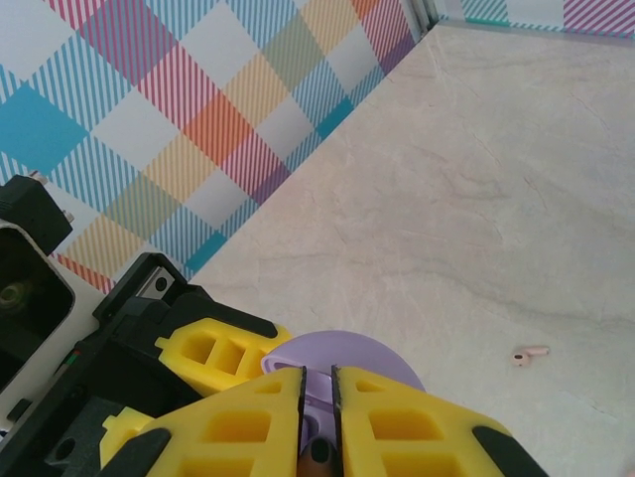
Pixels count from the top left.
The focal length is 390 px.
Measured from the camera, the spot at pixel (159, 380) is 15 centimetres away.
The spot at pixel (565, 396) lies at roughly 32 centimetres from the camera.
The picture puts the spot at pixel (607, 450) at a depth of 29 centimetres.
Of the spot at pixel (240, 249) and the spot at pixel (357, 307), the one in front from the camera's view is the spot at pixel (357, 307).
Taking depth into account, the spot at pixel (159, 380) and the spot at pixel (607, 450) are 34 centimetres apart.
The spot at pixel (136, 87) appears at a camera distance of 53 centimetres.
